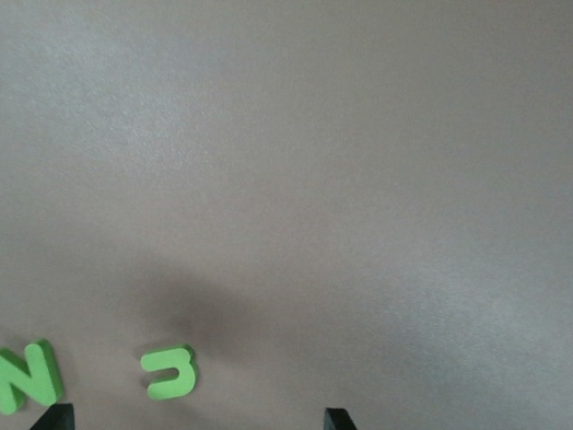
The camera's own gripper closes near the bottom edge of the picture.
the small green letter at (15, 378) forward offset from the fingertips along the gripper's axis: 3.9cm.
the small green letter at (15, 378) lateral side vs the fingertips: Left.
